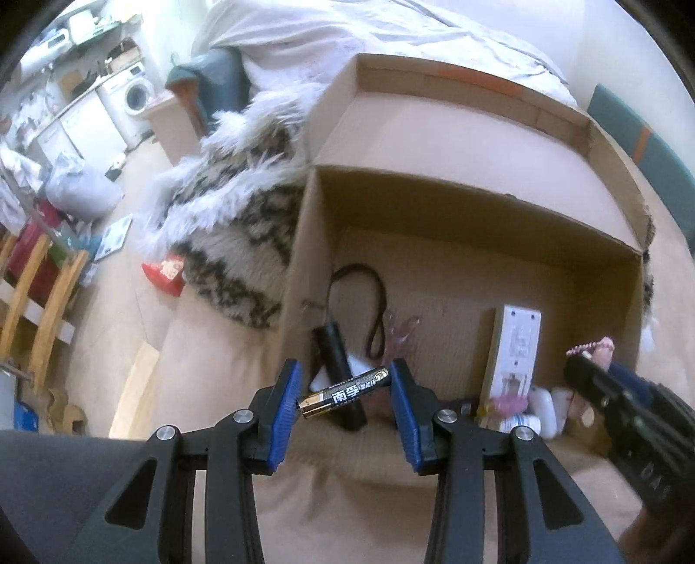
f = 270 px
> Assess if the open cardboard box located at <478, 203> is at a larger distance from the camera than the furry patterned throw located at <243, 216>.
nope
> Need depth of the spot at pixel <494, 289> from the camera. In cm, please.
22.4 centimeters
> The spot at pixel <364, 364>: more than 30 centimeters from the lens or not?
nope
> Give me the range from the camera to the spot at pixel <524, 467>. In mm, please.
49 millimeters
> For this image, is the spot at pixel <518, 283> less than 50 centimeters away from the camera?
yep
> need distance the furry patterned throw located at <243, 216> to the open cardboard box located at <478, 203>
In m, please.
0.185 meters
